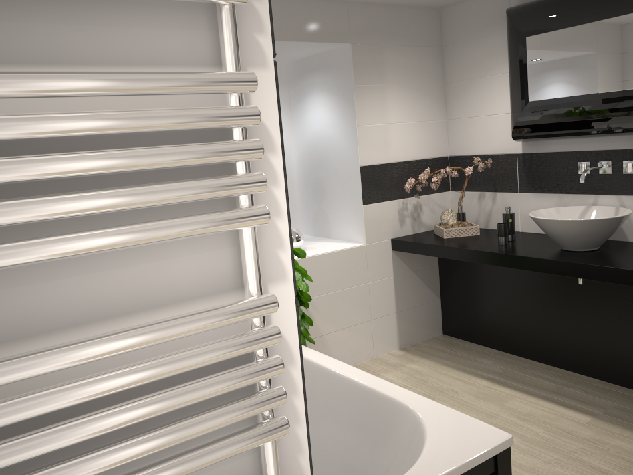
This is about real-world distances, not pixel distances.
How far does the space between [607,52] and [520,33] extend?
606mm

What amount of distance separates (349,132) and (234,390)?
145 inches

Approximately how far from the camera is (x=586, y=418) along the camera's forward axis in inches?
127

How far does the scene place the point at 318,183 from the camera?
181 inches

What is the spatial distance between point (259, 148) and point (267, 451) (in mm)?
336

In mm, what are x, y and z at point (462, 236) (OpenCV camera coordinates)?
(1042, -8, 4205)

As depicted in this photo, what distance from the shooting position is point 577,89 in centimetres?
338

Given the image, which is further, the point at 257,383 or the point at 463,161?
the point at 463,161

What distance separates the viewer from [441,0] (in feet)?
13.7

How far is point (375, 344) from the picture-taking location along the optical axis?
14.3 feet

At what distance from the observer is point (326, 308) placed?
408cm

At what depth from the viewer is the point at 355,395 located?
2297 millimetres

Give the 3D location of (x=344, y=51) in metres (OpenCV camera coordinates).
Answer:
(0.20, -1.30, 4.08)

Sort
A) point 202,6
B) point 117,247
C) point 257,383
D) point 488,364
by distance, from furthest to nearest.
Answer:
point 488,364 → point 257,383 → point 202,6 → point 117,247

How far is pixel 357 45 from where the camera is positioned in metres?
4.05

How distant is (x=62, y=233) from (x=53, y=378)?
15 cm

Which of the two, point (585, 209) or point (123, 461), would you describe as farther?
point (585, 209)

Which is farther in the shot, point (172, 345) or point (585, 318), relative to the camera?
point (585, 318)

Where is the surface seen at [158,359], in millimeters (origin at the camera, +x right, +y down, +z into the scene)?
(-151, 116, 574)

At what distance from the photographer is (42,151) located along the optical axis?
1.78ft

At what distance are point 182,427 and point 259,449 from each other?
141 millimetres

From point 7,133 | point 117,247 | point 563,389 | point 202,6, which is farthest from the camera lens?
point 563,389

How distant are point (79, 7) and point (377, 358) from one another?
4013mm
